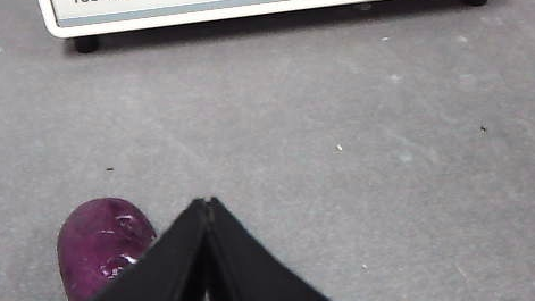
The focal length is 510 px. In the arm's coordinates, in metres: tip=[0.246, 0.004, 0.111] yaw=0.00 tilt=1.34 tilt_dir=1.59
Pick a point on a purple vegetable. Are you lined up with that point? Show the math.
Purple vegetable: at (107, 234)
Going straight down, the gripper lands: below the image
Error right in the image ≈ -0.045 m
Error up in the image ≈ 0.061 m
Image right, in the arm's axes = (cos(yaw), sin(yaw)) = (cos(0.00), sin(0.00)) = (1.000, 0.000)
Image up, in the arm's axes = (-sin(yaw), cos(yaw)) = (0.000, 1.000)
Move = error right × image right + error up × image up = -0.045 × (1.000, 0.000) + 0.061 × (0.000, 1.000) = (-0.045, 0.061) m
Goal = tip + move = (0.246, 0.004) + (-0.045, 0.061) = (0.201, 0.065) m
Distance to move = √((-0.045)² + 0.061²) = 0.076 m
Lined up (within 0.02 m)? 0.076 ≥ 0.02, so no
